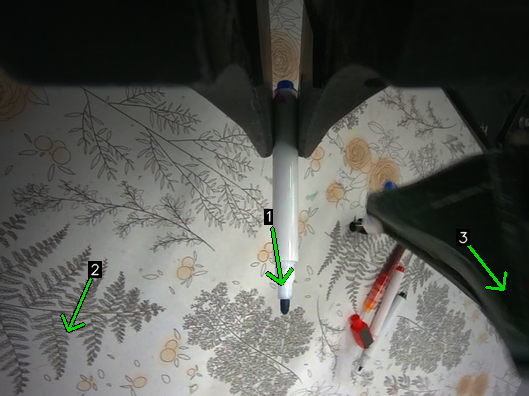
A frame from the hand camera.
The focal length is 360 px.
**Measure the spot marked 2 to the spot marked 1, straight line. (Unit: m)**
~0.163 m.

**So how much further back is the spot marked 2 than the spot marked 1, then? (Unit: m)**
~0.093 m.

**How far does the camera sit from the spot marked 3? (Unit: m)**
~0.141 m.

